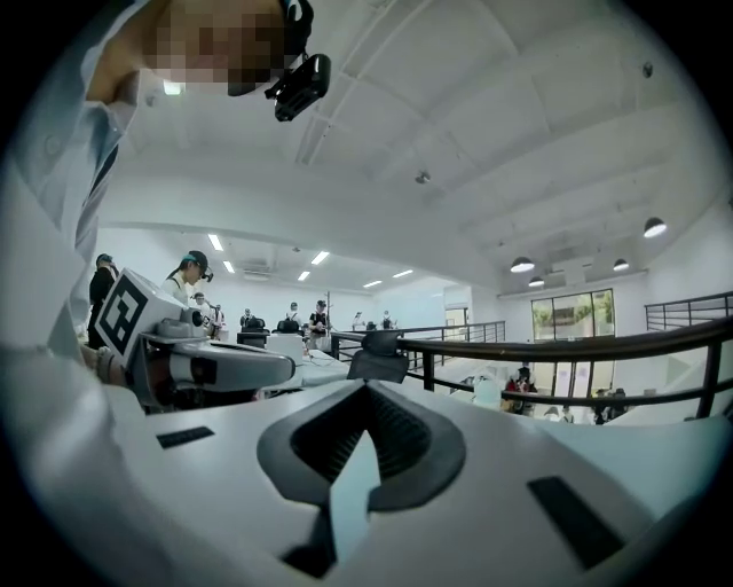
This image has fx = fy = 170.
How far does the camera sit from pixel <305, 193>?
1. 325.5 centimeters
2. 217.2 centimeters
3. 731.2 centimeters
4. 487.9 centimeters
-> 2
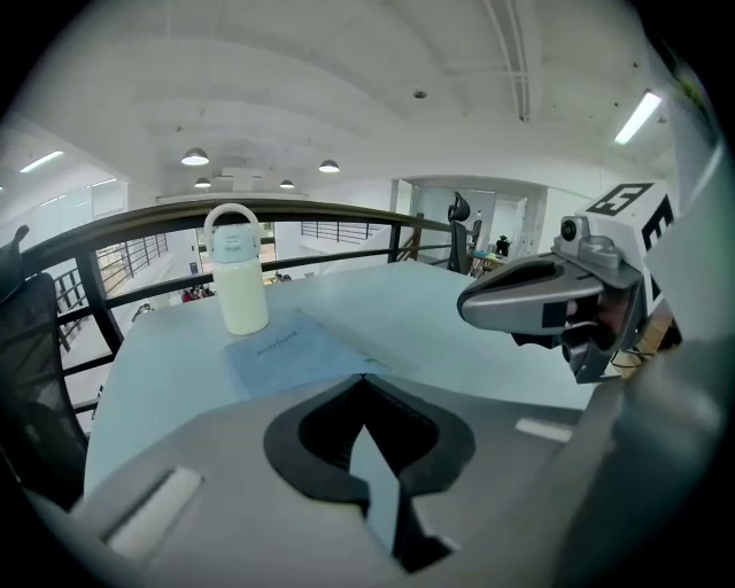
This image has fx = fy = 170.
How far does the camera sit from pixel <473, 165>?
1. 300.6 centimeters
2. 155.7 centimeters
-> 1
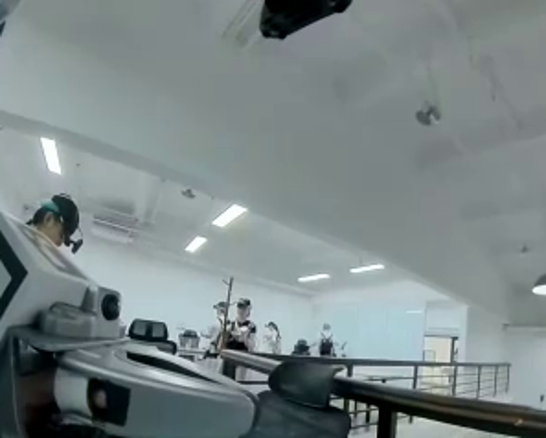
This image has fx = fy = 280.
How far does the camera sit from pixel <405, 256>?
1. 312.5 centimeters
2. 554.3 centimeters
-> 1
